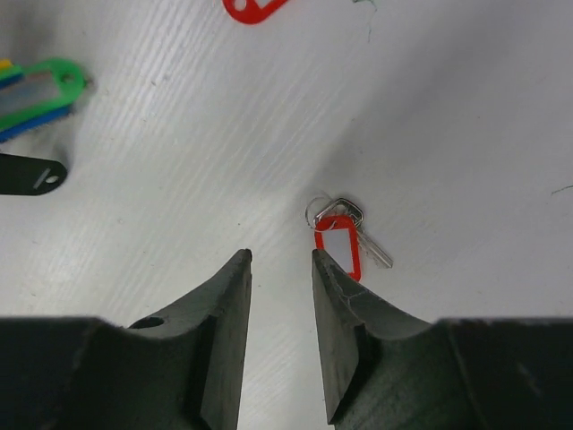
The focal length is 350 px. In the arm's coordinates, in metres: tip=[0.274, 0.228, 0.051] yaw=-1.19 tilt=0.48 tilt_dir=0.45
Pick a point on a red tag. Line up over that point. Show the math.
Red tag: at (252, 13)
Spot straight below the gripper: (285, 218)
Gap right in the picture ≈ -0.014 m
Gap up in the picture ≈ 0.095 m
Picture right, in the arm's axes = (cos(yaw), sin(yaw)) = (cos(-1.19), sin(-1.19)) = (0.372, -0.928)
Picture up, in the arm's axes = (-sin(yaw), cos(yaw)) = (0.928, 0.372)
Move = gap right × picture right + gap up × picture up = -0.014 × (0.372, -0.928) + 0.095 × (0.928, 0.372) = (0.083, 0.048) m
Target = tip + move = (0.274, 0.228) + (0.083, 0.048) = (0.357, 0.276) m
Length of the move = √(0.083² + 0.048²) = 0.096 m
Lined up before the move (within 0.02 m)? 0.096 ≥ 0.02, so no
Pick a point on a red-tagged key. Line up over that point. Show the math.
Red-tagged key: at (335, 235)
Spot straight below the gripper: (285, 218)
Gap right in the picture ≈ 0.026 m
Gap up in the picture ≈ -0.009 m
Picture right, in the arm's axes = (cos(yaw), sin(yaw)) = (cos(-1.19), sin(-1.19)) = (0.372, -0.928)
Picture up, in the arm's axes = (-sin(yaw), cos(yaw)) = (0.928, 0.372)
Move = gap right × picture right + gap up × picture up = 0.026 × (0.372, -0.928) + (-0.009) × (0.928, 0.372) = (0.001, -0.027) m
Target = tip + move = (0.274, 0.228) + (0.001, -0.027) = (0.275, 0.201) m
Length of the move = √(0.001² + (-0.027)²) = 0.027 m
Lined up before the move (within 0.02 m)? 0.027 ≥ 0.02, so no
